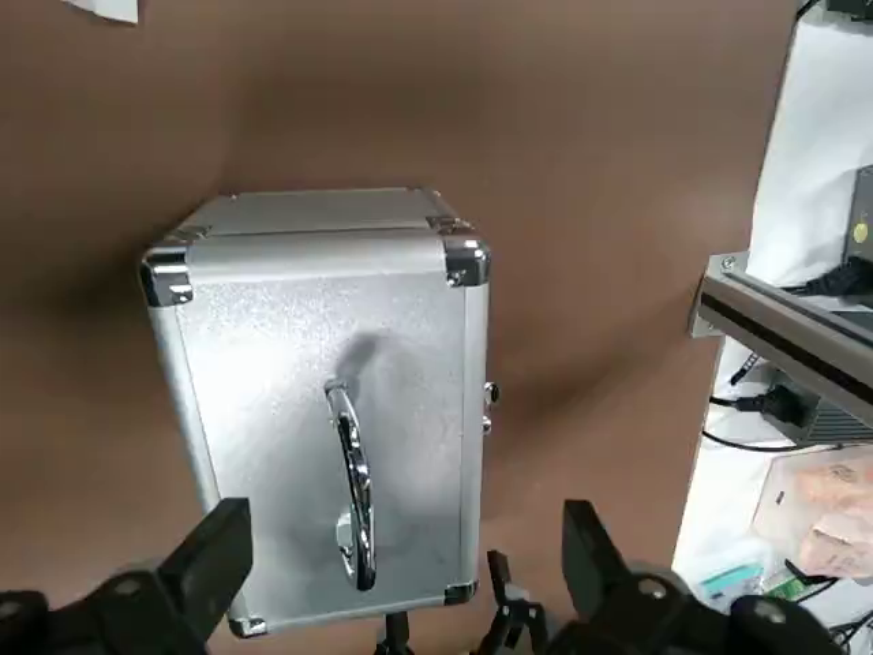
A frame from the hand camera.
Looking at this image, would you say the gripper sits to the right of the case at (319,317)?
yep
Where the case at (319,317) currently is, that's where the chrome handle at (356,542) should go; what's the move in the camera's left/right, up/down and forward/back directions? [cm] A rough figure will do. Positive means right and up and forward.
(-2, 10, 0)
